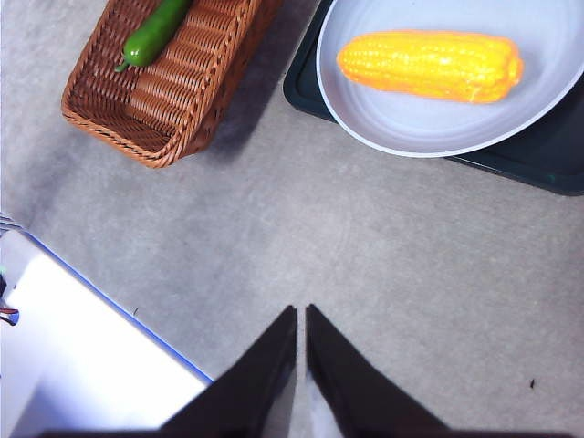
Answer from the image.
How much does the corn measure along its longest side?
~13.5 cm
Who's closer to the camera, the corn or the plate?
the corn
